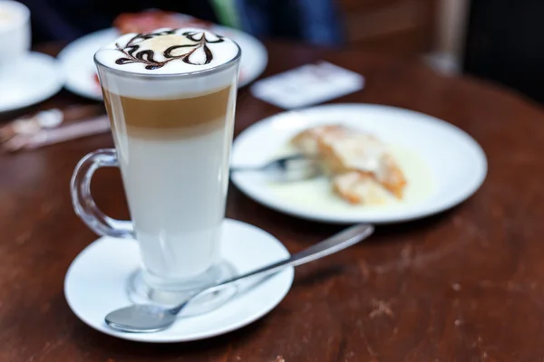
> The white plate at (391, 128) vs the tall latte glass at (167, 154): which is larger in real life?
white plate
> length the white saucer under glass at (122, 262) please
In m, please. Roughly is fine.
0.13
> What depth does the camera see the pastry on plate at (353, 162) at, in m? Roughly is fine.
0.73
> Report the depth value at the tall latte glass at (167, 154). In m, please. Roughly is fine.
0.57
